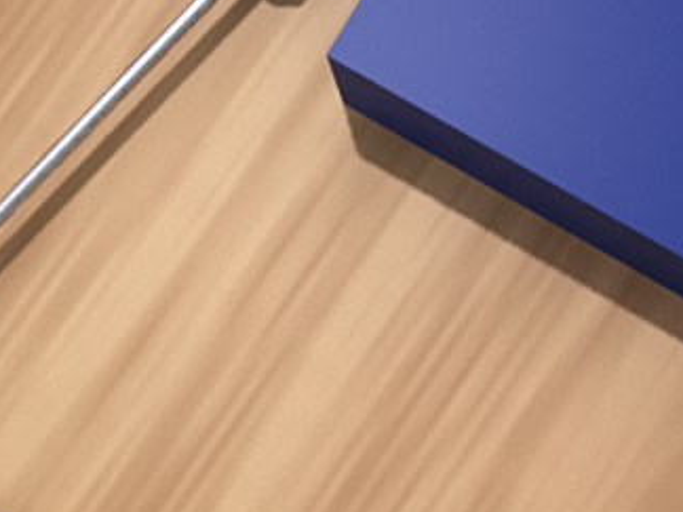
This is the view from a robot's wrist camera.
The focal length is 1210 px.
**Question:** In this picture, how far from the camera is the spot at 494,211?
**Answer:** 207 millimetres.

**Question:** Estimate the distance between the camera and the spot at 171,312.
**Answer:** 209 millimetres.

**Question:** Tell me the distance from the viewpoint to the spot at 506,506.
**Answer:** 197 millimetres.

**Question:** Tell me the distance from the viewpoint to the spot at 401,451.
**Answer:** 201 millimetres.

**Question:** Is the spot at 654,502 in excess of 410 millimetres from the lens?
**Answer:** No.

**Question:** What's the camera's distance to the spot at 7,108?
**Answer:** 219 millimetres.

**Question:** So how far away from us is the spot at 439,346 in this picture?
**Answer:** 203 millimetres.

